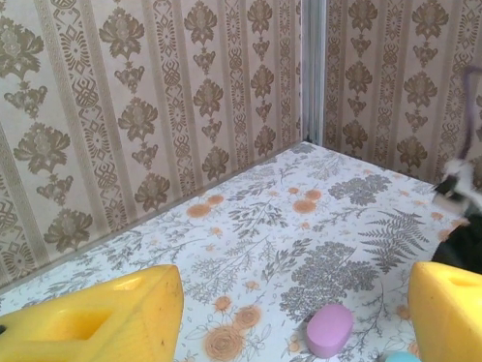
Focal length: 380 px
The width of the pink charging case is 4.3 centimeters.
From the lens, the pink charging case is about 40.1 centimeters away.
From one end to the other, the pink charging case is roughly 6.2 centimeters.
